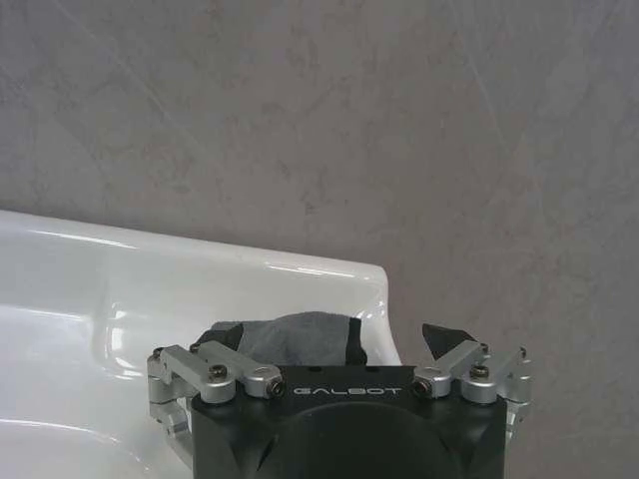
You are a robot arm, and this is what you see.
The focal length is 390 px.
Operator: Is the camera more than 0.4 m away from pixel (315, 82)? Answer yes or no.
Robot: No
